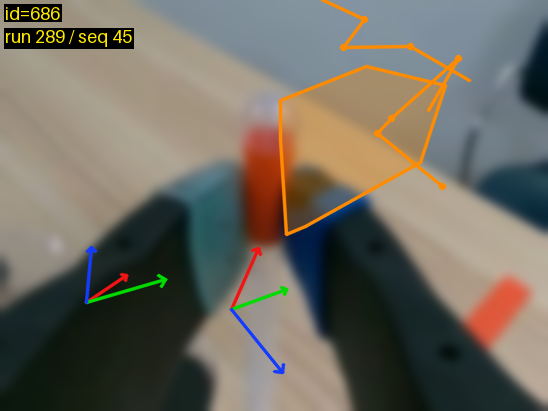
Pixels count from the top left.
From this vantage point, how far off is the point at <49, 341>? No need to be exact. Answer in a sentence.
The camera is separated from the point at <49, 341> by 66 mm.
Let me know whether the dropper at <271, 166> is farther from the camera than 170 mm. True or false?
False.
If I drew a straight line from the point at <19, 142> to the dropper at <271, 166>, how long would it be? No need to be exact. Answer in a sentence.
The estimated distance from the dropper at <271, 166> to the point at <19, 142> is 372 mm.
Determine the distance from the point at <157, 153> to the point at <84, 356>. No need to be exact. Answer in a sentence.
The distance of the point at <157, 153> from the point at <84, 356> is about 364 mm.
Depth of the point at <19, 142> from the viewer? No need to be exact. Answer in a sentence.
The camera sees the point at <19, 142> at a depth of 424 mm.
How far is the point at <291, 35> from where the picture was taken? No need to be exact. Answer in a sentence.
The estimated depth of the point at <291, 35> from the camera is 955 mm.
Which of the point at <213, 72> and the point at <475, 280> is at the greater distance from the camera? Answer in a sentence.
Of the two, the point at <213, 72> and the point at <475, 280>, the farther is the point at <213, 72>.
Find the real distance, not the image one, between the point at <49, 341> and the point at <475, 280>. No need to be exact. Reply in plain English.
Straight-line distance, the point at <49, 341> to the point at <475, 280>: 320 mm.
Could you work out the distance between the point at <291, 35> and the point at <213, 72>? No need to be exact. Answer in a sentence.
Going straight from the point at <291, 35> to the point at <213, 72> covers 463 mm.
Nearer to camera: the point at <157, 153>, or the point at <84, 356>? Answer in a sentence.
Of the two, the point at <157, 153> and the point at <84, 356>, the one nearest the camera is the point at <84, 356>.
